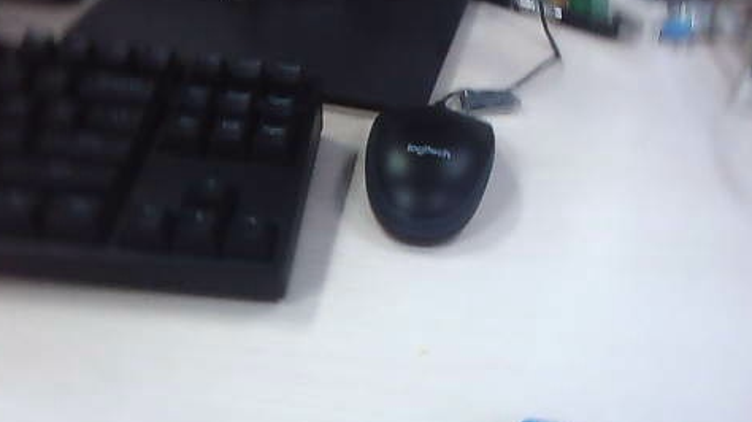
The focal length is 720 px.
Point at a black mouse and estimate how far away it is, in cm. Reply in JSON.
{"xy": [430, 173], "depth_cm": 32.3}
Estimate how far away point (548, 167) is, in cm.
39.3
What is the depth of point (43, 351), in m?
0.262
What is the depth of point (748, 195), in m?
0.391
